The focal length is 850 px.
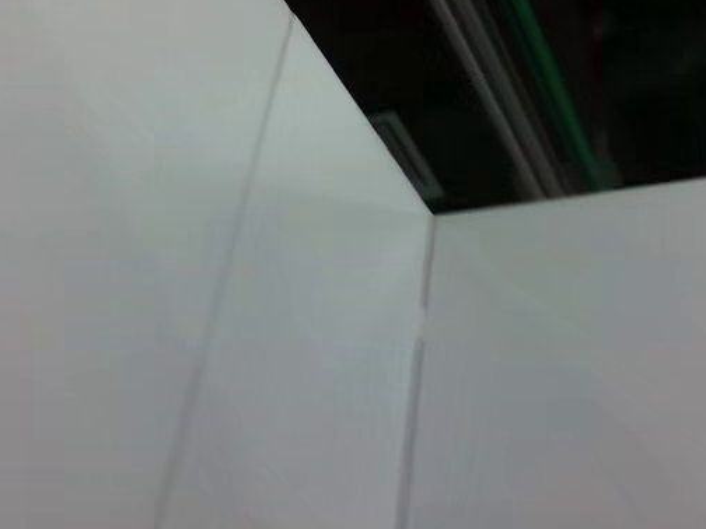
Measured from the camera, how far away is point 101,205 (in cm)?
64.5

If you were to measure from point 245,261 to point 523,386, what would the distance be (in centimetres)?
41.8

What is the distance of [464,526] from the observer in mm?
969

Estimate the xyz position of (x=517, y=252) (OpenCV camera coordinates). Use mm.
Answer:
(227, -17, 1188)

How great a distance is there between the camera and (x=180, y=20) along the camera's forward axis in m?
0.788

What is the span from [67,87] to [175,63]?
6.11 inches

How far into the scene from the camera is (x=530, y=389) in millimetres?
1050

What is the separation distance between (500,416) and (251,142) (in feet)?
1.482

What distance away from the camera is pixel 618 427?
981 millimetres

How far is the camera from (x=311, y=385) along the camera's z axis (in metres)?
0.891

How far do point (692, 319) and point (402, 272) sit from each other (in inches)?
14.22

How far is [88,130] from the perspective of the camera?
64.4 cm

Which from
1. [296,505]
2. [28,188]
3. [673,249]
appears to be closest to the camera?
[28,188]

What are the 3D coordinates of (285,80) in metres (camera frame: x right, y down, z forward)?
(-0.077, -0.210, 0.962)

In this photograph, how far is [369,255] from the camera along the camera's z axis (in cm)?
108.1

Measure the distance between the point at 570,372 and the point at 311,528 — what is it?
1.274 feet

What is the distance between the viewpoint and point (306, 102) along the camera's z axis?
100.2cm

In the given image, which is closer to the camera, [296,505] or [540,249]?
[296,505]

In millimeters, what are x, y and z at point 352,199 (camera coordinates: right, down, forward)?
(-1, -82, 1072)

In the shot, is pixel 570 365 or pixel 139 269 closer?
pixel 139 269

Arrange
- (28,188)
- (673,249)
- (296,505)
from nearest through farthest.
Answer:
(28,188) → (296,505) → (673,249)

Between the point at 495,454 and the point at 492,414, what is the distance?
2.05 inches

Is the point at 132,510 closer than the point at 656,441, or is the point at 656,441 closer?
the point at 132,510
